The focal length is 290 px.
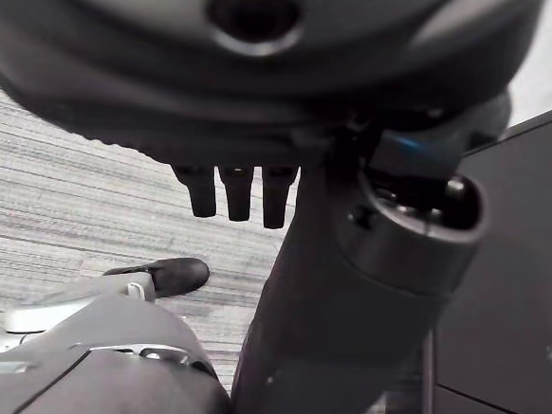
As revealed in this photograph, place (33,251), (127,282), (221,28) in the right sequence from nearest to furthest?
(221,28)
(127,282)
(33,251)

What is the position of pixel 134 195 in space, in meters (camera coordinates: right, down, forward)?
(-0.287, -0.023, 0.572)

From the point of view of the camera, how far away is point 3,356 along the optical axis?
0.094 metres

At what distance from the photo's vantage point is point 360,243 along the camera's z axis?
6.1 centimetres

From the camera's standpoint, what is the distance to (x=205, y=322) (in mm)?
596

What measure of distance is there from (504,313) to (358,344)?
0.446 metres

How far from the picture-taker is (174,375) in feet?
0.357

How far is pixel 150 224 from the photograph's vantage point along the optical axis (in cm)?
57.5

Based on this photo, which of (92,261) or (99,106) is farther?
(92,261)

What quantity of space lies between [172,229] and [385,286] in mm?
583

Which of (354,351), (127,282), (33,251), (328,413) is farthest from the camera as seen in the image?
(33,251)

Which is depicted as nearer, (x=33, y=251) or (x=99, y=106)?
(x=99, y=106)

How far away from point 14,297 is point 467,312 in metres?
0.746

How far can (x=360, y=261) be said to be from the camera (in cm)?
6.2

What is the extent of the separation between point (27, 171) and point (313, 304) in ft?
2.116

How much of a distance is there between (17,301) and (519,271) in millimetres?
782

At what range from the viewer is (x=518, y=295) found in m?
0.378

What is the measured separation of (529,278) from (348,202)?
1.466 ft

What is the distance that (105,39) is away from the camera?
44 mm

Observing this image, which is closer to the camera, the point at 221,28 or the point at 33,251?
the point at 221,28

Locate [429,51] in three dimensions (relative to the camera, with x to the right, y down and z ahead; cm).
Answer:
(2.3, -2.4, 4.5)

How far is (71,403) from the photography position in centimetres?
7.4

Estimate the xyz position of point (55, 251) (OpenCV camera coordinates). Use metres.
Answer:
(-0.403, 0.082, 0.509)
